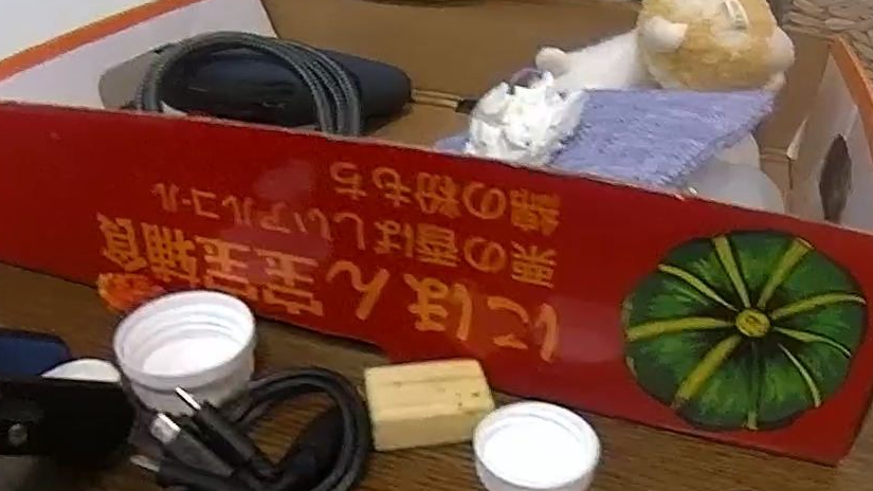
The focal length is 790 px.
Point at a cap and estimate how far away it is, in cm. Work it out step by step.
Location: (533, 454)
Opposite edges: (472, 444), (596, 468)
Span in pixels = √((596 − 472)² + (468 − 444)²) = 126 px
True span ≈ 3.1 cm
Depth = focal length × true span / span in pixels = 790 × 3.1 / 126 = 19.4 cm
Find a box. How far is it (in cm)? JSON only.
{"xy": [420, 277], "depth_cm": 20.8}
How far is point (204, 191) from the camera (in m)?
0.216
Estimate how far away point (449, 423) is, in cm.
20.0
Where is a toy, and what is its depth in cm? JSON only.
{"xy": [706, 34], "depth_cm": 26.8}
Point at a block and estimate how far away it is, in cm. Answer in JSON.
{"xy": [428, 388], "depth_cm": 20.5}
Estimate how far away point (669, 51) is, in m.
0.272
